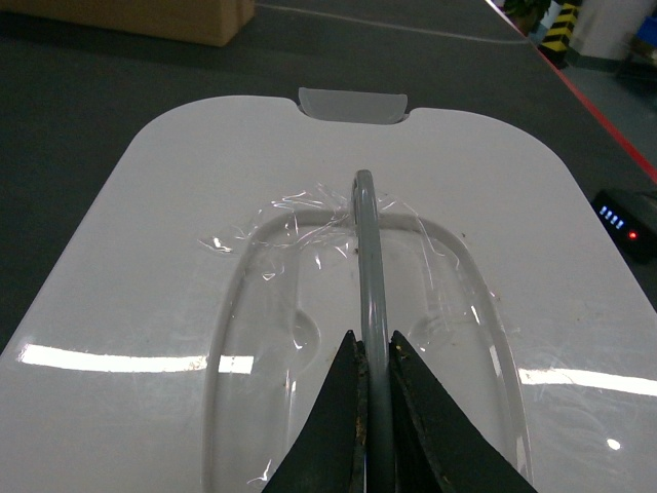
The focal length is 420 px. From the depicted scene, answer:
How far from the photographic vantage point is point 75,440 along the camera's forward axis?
109 mm

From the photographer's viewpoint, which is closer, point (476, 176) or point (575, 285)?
point (575, 285)

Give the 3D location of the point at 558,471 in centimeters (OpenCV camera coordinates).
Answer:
(6.1, 6.0, 11.4)

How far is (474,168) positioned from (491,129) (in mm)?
39

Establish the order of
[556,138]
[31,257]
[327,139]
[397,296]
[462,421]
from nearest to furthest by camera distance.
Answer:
[462,421] → [397,296] → [327,139] → [31,257] → [556,138]

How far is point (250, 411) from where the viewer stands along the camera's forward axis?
0.395 feet

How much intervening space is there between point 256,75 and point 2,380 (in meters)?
0.76

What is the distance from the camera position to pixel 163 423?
11.3 cm

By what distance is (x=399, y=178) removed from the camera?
0.19 m

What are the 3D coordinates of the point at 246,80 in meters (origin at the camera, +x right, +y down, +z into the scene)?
(-0.163, -0.320, 0.746)

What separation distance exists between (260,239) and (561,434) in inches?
4.69

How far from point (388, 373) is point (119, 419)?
78 millimetres

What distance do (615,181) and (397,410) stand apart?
2.448 feet

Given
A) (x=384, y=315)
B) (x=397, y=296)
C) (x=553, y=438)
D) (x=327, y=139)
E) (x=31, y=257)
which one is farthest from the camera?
(x=31, y=257)

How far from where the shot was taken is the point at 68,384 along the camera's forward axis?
0.386 feet

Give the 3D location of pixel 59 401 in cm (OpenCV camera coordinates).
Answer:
(-7.7, 4.0, 11.4)

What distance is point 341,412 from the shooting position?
72 mm

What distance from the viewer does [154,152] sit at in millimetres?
189

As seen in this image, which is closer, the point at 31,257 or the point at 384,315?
the point at 384,315

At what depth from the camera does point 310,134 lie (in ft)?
0.68

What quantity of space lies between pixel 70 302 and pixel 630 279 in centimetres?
20.7

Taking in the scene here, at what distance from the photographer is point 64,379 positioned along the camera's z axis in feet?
0.39

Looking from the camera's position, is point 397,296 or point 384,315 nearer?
point 384,315
